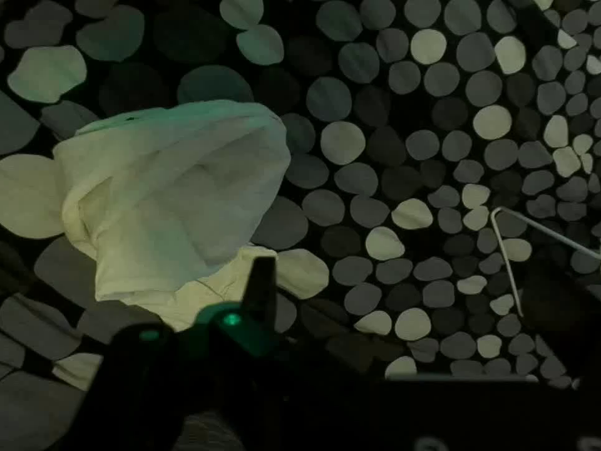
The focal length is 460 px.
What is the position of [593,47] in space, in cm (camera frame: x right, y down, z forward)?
(36.9, -22.4, 57.0)

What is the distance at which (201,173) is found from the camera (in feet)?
1.547

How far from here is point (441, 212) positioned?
612 millimetres

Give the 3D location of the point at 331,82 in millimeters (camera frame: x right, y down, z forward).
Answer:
(36, -167, 539)

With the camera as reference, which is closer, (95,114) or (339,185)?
(95,114)

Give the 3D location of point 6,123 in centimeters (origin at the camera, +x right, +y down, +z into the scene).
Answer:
(-31.6, -11.0, 50.4)

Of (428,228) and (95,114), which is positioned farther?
(428,228)

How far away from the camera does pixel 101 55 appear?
1.647 ft

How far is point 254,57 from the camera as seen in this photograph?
0.520 m

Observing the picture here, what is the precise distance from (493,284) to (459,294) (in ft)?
0.179

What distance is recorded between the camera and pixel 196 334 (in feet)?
0.389

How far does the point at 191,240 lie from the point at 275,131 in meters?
0.142

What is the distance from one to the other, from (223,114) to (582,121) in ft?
1.553

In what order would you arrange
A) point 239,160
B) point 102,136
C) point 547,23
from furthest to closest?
point 547,23 > point 239,160 > point 102,136

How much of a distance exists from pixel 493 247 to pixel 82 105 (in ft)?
1.825

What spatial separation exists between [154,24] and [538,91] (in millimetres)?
467

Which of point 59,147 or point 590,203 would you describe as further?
point 590,203

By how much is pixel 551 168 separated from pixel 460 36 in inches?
8.77

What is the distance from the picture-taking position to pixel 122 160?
0.436 metres

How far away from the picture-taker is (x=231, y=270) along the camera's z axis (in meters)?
0.584

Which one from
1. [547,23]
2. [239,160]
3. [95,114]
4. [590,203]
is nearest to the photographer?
[239,160]

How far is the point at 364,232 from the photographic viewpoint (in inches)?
23.73

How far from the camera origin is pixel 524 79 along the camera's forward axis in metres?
0.569
